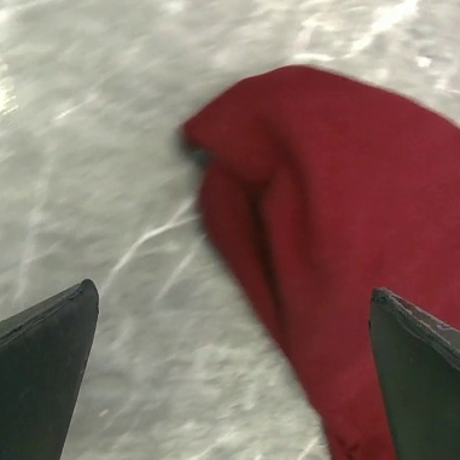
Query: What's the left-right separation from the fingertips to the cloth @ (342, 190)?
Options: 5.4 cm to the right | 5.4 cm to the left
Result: 5.4 cm to the right
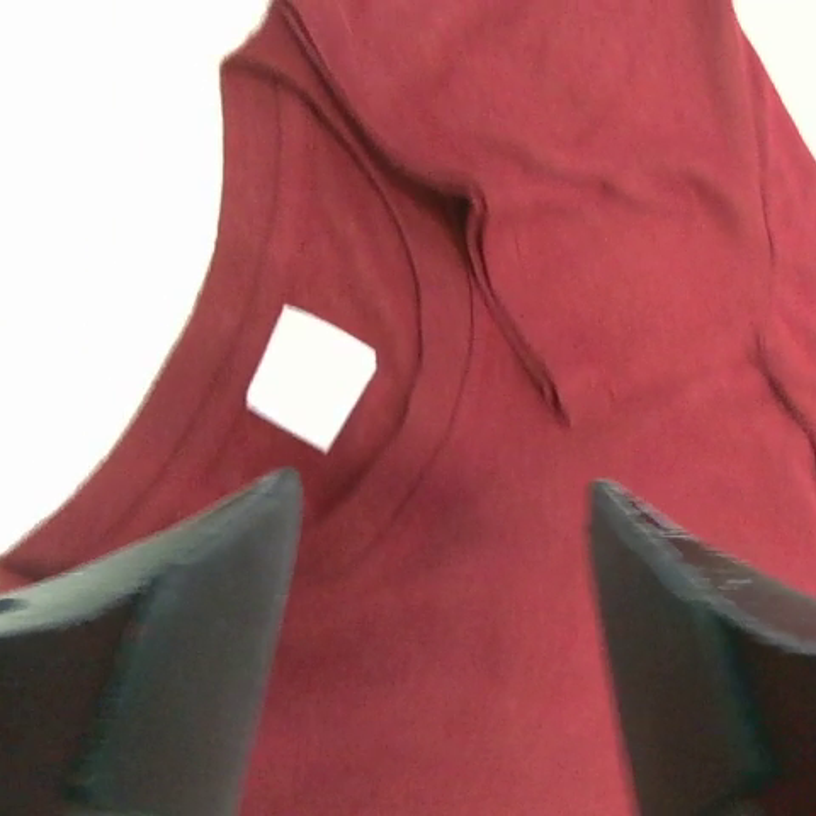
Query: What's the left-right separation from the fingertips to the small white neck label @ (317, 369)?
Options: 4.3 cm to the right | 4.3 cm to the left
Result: 4.3 cm to the left
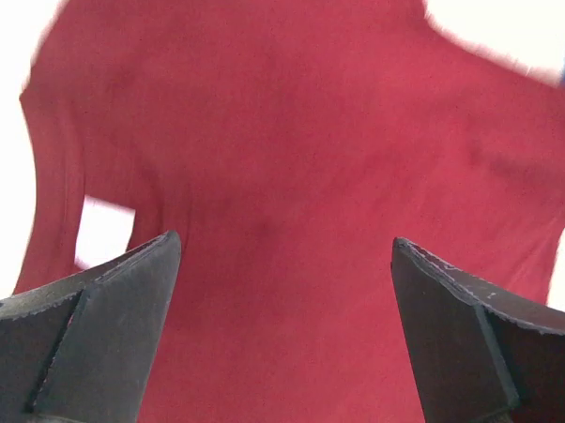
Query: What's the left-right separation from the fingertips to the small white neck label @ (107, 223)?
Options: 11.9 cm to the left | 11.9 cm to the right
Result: 11.9 cm to the left
